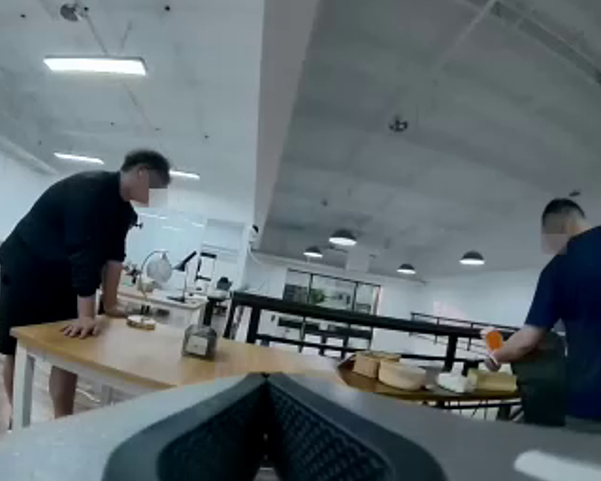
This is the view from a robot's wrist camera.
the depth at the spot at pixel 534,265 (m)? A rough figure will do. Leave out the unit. 5.2
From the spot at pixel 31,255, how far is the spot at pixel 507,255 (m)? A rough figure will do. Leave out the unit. 7.4
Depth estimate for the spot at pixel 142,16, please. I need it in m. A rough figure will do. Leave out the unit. 2.4
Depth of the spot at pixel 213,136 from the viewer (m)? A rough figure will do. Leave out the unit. 5.0
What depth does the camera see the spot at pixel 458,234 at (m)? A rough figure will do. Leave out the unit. 6.3
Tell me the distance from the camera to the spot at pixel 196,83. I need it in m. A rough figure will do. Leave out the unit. 3.5
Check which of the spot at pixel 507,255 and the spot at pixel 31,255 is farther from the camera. spot at pixel 507,255
